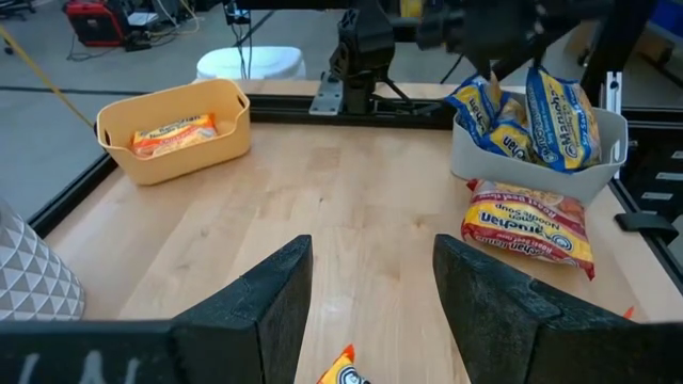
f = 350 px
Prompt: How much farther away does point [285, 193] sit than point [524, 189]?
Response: Around 6.3 centimetres.

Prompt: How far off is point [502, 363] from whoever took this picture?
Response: Around 7.0 centimetres.

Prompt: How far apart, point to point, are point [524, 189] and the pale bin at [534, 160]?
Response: Around 4.6 centimetres.

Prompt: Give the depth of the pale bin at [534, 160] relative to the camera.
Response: Around 42.9 centimetres.

